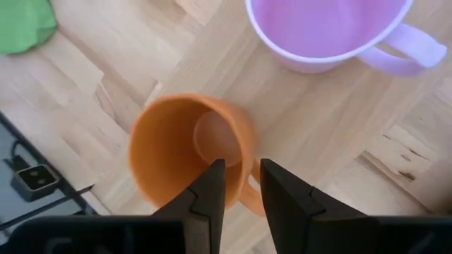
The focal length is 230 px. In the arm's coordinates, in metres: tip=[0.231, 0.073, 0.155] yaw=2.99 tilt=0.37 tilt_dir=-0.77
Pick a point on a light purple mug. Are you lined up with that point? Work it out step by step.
Light purple mug: pixel (318, 32)
Spot straight below the gripper: (273, 130)
Gap right in the picture ≈ 0.036 m
Gap up in the picture ≈ 0.088 m
Picture right, in the arm's axes = (cos(yaw), sin(yaw)) = (cos(2.99), sin(2.99)) = (-0.989, 0.151)
Picture up, in the arm's axes = (-sin(yaw), cos(yaw)) = (-0.151, -0.989)
Move = gap right × picture right + gap up × picture up = 0.036 × (-0.989, 0.151) + 0.088 × (-0.151, -0.989) = (-0.049, -0.082) m
New position = tip + move = (0.231, 0.073) + (-0.049, -0.082) = (0.182, -0.009) m
Length of the move = √((-0.049)² + (-0.082)²) = 0.096 m
Lined up (within 0.02 m)? 0.096 ≥ 0.02, so no
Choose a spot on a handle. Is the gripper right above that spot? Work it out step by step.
Handle: pixel (407, 39)
Spot straight below the gripper: (273, 130)
Gap right in the picture ≈ 0.075 m
Gap up in the picture ≈ 0.063 m
Picture right, in the arm's axes = (cos(yaw), sin(yaw)) = (cos(2.99), sin(2.99)) = (-0.989, 0.151)
Picture up, in the arm's axes = (-sin(yaw), cos(yaw)) = (-0.151, -0.989)
Move = gap right × picture right + gap up × picture up = 0.075 × (-0.989, 0.151) + 0.063 × (-0.151, -0.989) = (-0.084, -0.051) m
New position = tip + move = (0.231, 0.073) + (-0.084, -0.051) = (0.147, 0.022) m
Length of the move = √((-0.084)² + (-0.051)²) = 0.098 m
Lined up (within 0.02 m)? 0.098 ≥ 0.02, so no
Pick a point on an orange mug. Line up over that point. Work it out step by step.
Orange mug: pixel (187, 123)
Spot straight below the gripper: (273, 130)
Gap right in the picture ≈ -0.079 m
Gap up in the picture ≈ 0.006 m
Picture right, in the arm's axes = (cos(yaw), sin(yaw)) = (cos(2.99), sin(2.99)) = (-0.989, 0.151)
Picture up, in the arm's axes = (-sin(yaw), cos(yaw)) = (-0.151, -0.989)
Move = gap right × picture right + gap up × picture up = -0.079 × (-0.989, 0.151) + 0.006 × (-0.151, -0.989) = (0.077, -0.018) m
New position = tip + move = (0.231, 0.073) + (0.077, -0.018) = (0.308, 0.055) m
Length of the move = √(0.077² + (-0.018)²) = 0.079 m
Lined up before the move (within 0.02 m)? 0.079 ≥ 0.02, so no
